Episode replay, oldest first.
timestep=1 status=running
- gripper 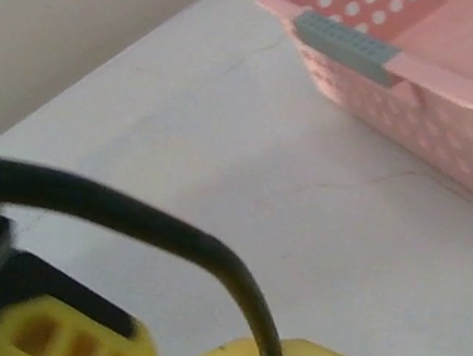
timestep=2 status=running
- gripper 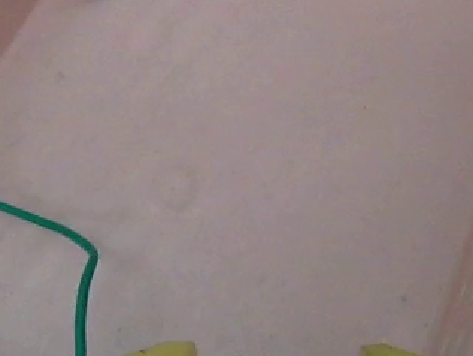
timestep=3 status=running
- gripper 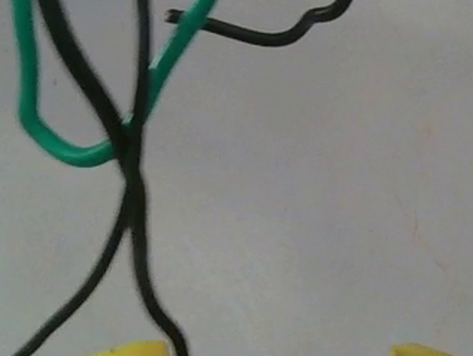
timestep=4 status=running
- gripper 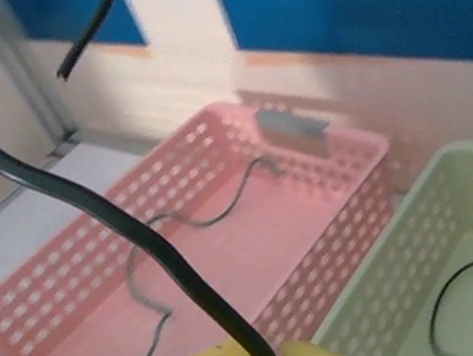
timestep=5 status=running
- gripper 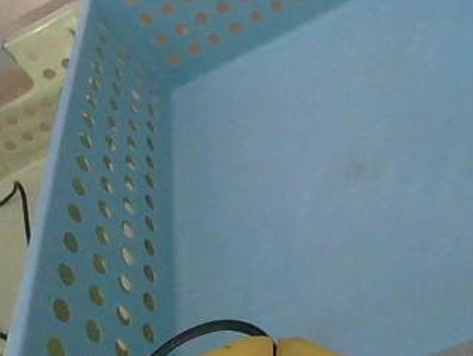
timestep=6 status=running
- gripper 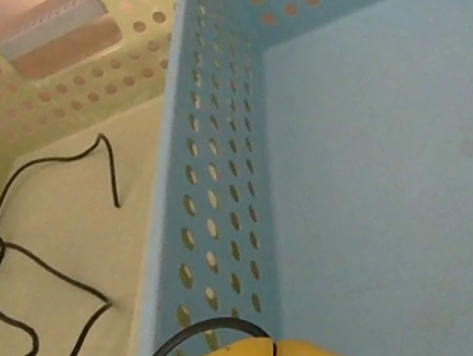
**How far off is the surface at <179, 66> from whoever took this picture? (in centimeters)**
24.6

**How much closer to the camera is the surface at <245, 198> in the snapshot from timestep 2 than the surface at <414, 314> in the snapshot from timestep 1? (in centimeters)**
4.3

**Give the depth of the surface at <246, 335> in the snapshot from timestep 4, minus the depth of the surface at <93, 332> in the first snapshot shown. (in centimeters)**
-7.0

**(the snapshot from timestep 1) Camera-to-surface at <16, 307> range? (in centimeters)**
14.5

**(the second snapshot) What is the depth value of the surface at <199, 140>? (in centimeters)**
20.5

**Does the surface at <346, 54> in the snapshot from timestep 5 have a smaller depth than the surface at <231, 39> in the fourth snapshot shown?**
yes

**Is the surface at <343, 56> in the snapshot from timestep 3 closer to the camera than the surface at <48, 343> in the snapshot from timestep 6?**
yes

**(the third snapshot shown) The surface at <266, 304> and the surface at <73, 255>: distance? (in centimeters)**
5.5

